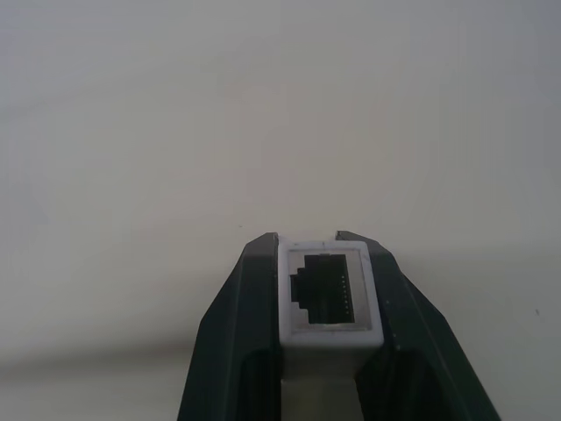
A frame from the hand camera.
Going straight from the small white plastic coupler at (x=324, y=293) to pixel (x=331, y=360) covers 1.3 cm.
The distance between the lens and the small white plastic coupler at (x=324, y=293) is 7.0 cm.
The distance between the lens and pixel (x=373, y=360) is 6.5 cm.
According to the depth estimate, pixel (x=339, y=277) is 7.2 cm from the camera.
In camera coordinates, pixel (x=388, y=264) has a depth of 7.5 cm.
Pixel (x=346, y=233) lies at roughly 10.4 cm from the camera.
